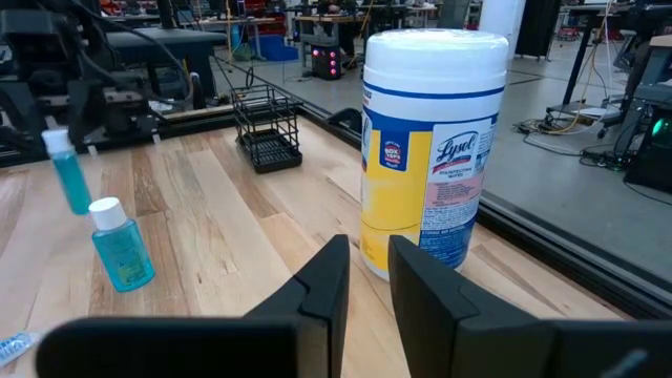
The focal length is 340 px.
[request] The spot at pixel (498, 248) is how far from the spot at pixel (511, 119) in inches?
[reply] The distance is about 144.0 inches.
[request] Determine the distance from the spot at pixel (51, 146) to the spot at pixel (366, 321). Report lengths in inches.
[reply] About 13.7 inches, straight-line.
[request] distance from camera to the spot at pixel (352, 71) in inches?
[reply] 213.9 inches, roughly.
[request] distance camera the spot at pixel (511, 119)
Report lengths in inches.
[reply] The spot at pixel (511, 119) sits about 138.9 inches away.
